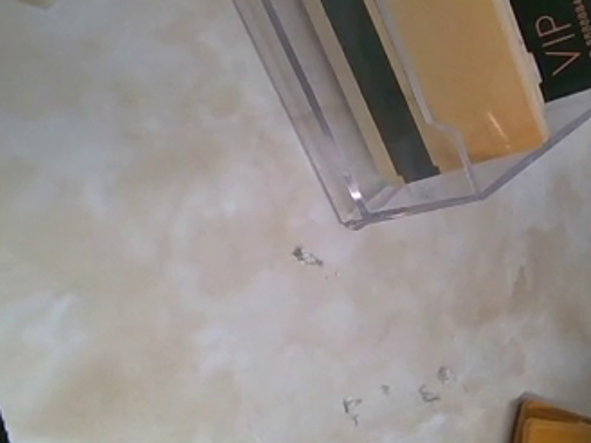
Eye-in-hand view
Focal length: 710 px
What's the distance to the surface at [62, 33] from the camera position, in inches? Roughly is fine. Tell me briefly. The surface at [62, 33] is at a depth of 7 inches.
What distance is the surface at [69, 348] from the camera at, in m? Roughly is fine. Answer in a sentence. The camera sees the surface at [69, 348] at a depth of 0.18 metres.
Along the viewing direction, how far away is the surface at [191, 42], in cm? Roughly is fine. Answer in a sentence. In camera coordinates, the surface at [191, 42] has a depth of 20 centimetres.
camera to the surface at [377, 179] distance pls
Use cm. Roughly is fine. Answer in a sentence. The surface at [377, 179] lies at roughly 24 centimetres from the camera.
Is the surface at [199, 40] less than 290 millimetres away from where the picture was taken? Yep
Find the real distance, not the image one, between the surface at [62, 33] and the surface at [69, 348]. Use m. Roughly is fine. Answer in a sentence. The vector from the surface at [62, 33] to the surface at [69, 348] has a length of 0.08 metres.
